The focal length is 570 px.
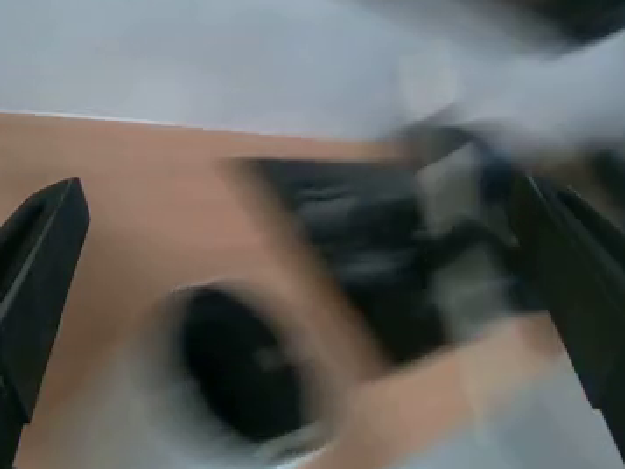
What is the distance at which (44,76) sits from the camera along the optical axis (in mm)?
714

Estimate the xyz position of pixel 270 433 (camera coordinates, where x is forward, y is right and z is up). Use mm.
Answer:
(384, -28, -132)

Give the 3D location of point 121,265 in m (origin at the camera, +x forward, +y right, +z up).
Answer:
(0.651, -0.222, -0.035)

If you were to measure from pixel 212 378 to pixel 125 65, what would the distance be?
53.1cm

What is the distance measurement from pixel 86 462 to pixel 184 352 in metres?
0.120

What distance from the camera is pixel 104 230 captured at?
666 millimetres

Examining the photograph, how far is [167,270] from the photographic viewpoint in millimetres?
689

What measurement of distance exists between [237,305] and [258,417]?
89 mm

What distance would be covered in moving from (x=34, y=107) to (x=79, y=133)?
6.9cm

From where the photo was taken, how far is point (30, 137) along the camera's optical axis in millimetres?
705

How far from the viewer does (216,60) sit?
0.739m

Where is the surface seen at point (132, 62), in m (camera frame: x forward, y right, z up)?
(0.759, -0.247, 0.238)

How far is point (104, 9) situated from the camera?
68.2cm

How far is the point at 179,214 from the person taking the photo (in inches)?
28.29

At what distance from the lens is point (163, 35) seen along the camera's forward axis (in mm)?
753

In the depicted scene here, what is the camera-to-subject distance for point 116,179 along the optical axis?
0.756 m
